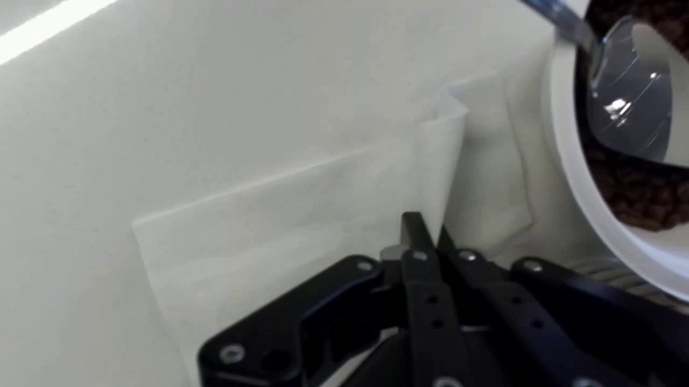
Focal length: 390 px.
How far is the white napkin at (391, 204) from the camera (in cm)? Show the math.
True size ~ 17.3 cm
Opposite edges: (159, 305), (517, 151)
Size in the image = sqrt((517 - 159)**2 + (305 - 151)**2) = 390 px
Distance = focal length * true size / size in the image = 390 * 17.3 / 390 = 17.3 cm
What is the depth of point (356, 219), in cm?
17.7
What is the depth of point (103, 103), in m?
0.161
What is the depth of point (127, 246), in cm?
16.7
